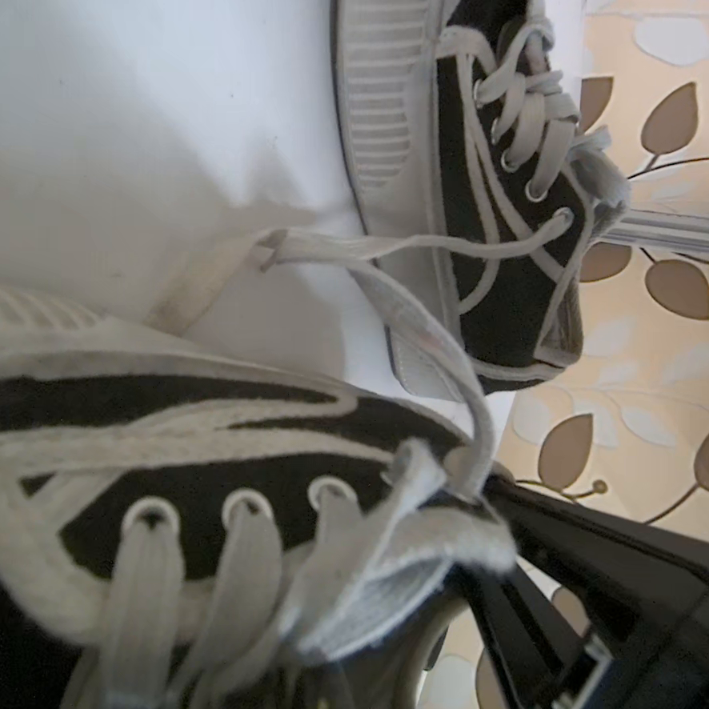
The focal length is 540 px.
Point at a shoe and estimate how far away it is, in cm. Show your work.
Position in the image: (470, 158)
Edge pixels: (346, 159), (562, 90)
Size in the image = sqrt((562 - 346)^2 + (159 - 90)^2) = 227 px
Actual size: about 8.4 cm
Distance = focal length * actual size / size in the image = 540 * 8.4 / 227 = 20.0 cm
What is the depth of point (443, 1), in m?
0.153
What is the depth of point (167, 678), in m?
0.079
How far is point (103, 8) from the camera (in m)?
0.102
